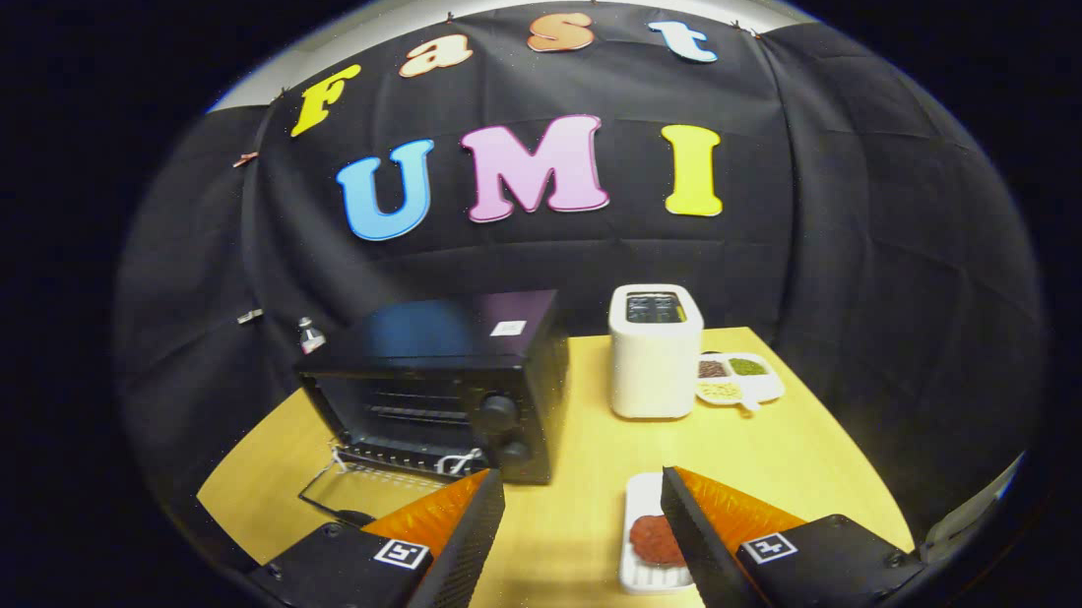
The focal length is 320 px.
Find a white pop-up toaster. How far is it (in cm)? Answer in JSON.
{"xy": [657, 319], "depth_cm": 42.5}
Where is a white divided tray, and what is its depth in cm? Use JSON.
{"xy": [648, 579], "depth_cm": 18.0}
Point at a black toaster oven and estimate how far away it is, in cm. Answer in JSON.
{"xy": [437, 417], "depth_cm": 41.0}
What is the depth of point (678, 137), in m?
0.634
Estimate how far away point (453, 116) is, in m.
0.591
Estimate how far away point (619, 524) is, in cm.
28.1
